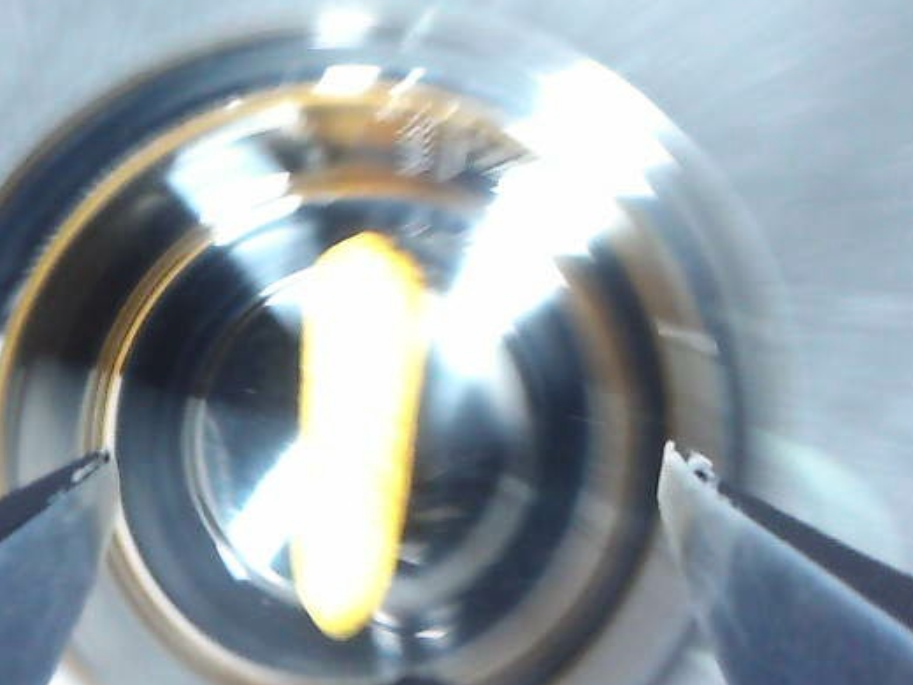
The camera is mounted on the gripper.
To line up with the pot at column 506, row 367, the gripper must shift right.
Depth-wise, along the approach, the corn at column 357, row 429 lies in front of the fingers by 4 inches.
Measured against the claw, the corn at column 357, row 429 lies left.
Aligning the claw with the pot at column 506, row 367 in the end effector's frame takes 2 inches right and 2 inches down.
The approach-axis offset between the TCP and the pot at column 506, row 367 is 7 inches.
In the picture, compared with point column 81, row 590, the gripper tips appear higher.
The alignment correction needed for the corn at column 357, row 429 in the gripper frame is 1 inch left and 2 inches down.
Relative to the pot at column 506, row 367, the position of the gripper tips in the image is lower.
